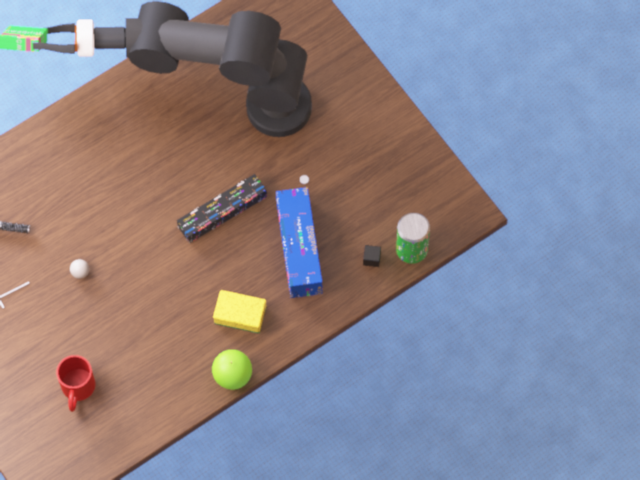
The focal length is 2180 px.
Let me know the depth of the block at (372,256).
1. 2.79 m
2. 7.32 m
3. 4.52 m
3. 4.52 m

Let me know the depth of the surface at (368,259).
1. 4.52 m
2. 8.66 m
1. 4.52 m

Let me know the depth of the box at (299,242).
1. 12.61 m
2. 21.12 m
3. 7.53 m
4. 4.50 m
4. 4.50 m

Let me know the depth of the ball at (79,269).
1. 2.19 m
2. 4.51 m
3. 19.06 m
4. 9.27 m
2. 4.51 m

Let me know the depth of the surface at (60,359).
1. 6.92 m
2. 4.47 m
2. 4.47 m

